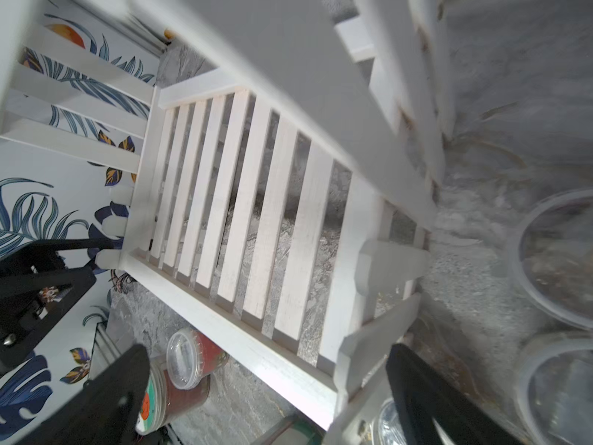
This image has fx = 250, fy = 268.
- Work out which of the spot at x=418, y=335 and the spot at x=303, y=371 is closer to the camera.
= spot at x=303, y=371
- Work out which of the spot at x=422, y=325 and the spot at x=339, y=337 is closer to the camera.
= spot at x=339, y=337
- Work out which of the spot at x=171, y=199 and the spot at x=497, y=267 is closer to the camera.
= spot at x=497, y=267
- From where this photo was taken, how far away is the spot at x=48, y=221? Answer in m.
= 0.519
- How far is the spot at x=497, y=267 from the spot at x=339, y=337? Answer in m.
= 0.165
- Say how far the spot at x=48, y=221 is from the spot at x=418, y=335. Answer in m.
= 0.746
